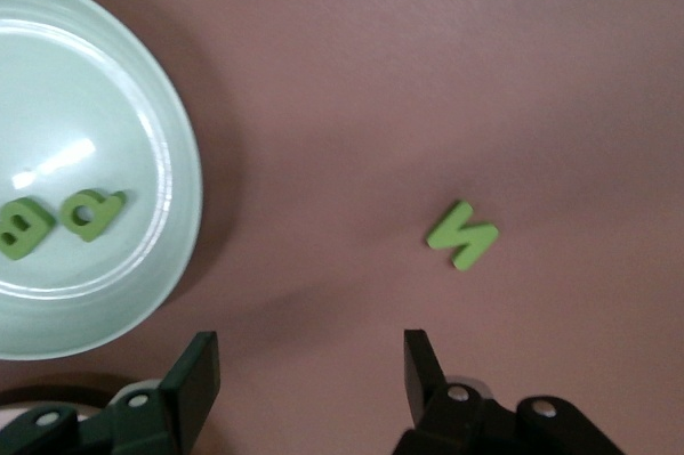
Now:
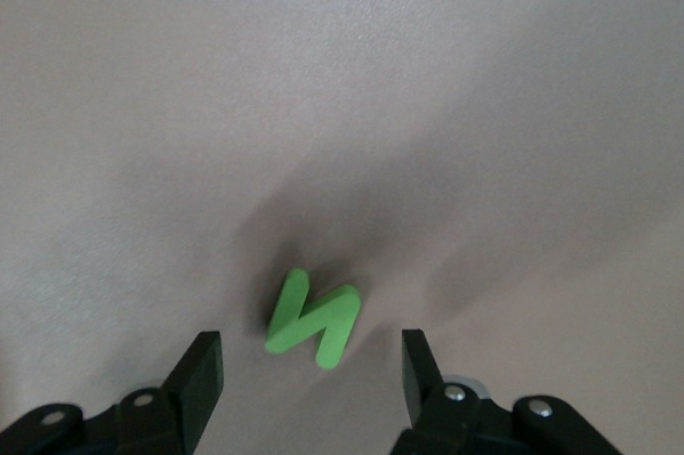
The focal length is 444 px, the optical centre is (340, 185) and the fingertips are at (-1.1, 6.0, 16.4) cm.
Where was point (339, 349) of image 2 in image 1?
[472, 260]
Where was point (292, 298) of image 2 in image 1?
[458, 215]
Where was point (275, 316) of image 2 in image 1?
[442, 224]
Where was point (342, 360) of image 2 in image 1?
[470, 268]
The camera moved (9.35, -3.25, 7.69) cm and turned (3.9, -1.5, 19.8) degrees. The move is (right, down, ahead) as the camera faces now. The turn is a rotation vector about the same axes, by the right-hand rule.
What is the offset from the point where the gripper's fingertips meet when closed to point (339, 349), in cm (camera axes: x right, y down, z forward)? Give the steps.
In image 1: (472, 260)
Lens distortion: small
Without the rotation = (472, 260) rotated by (-3.9, 1.5, -19.8) degrees = (509, 239)
Shift in x = 509 - 339 = 170 px
Pixels from centre = 509 - 340 = 169 px
Depth = (focal length × move right - pixels from centre × move ahead) / shift = (444 × 9.35 - 169 × 7.69) / 170 = (4151.4 - 1299.61) / 170 = 2851.79 / 170 = 16.8 cm
Right of the camera = (x - centre x) × depth / focal length = (339 - 340) × 16.8 / 444 = 0.0 cm
Down from the camera = (y - centre y) × depth / focal length = (349 - 185) × 16.8 / 444 = 6.2 cm
From the fingertips = (right, down, depth) - fingertips = (0.0, 6.2, 16.8) - (-1.1, 6.0, 16.4) = (1.1, 0.2, 0.4) cm
Is that point where the fingertips would close? yes
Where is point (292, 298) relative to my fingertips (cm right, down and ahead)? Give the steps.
In image 1: (458, 215)
Lens distortion: small
Without the rotation = (458, 215) rotated by (-3.9, 1.5, -19.8) degrees = (479, 201)
Shift in x = 479 - 292 = 187 px
Pixels from centre = 479 - 340 = 139 px
Depth = (focal length × move right - pixels from centre × move ahead) / shift = (444 × 9.35 - 139 × 7.69) / 187 = (4151.4 - 1068.91) / 187 = 3082.49 / 187 = 16.5 cm
Right of the camera = (x - centre x) × depth / focal length = (292 - 340) × 16.5 / 444 = -1.8 cm
Down from the camera = (y - centre y) × depth / focal length = (298 - 185) × 16.5 / 444 = 4.2 cm
From the fingertips = (right, down, depth) - fingertips = (-1.8, 4.2, 16.5) - (-1.1, 6.0, 16.4) = (-0.7, -1.8, 0.1) cm
Is that point where the fingertips would close? maybe
